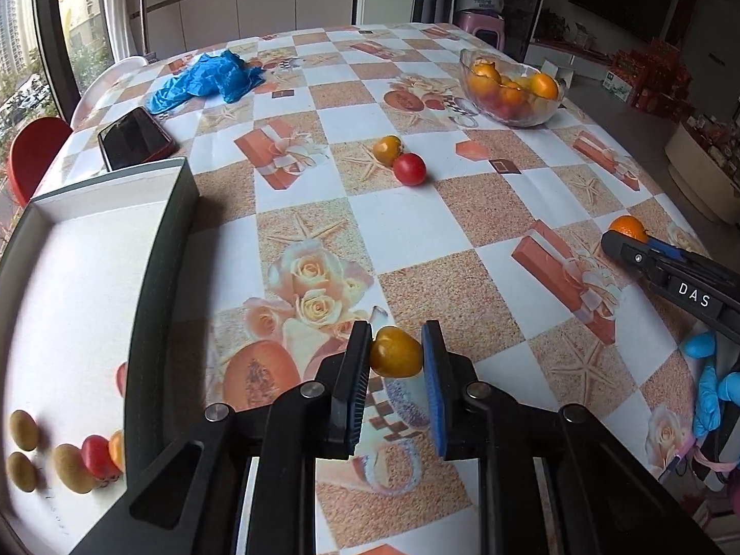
To get to the yellow cherry tomato @ (395, 352), which way along the depth axis does the red tomato @ (409, 168) move, closer to the camera or farther from it?
A) closer
B) farther
Answer: A
In image coordinates, is the red tomato @ (409, 168) located right or left of the black phone @ (137, 138)?
A) right
B) left
Answer: A
With the yellow cherry tomato @ (395, 352) as the goal, is the required motion of the black phone @ (137, 138) to the left or to the right in the image?
A) left
B) right
Answer: B
Looking at the black phone @ (137, 138), would the yellow cherry tomato @ (395, 352) have to come closer to the camera or go farther from it to end up there?
A) farther
B) closer
Answer: A
Pretend the robot grabs the black phone @ (137, 138) and brings it to the small yellow tomato @ (386, 149). Does the gripper carry it left or right in the frame?
A) right
B) left
Answer: A
Is the red tomato @ (409, 168) narrow enough to fit in the gripper, which opens to 0.048 meters?
A) Yes
B) No
Answer: A
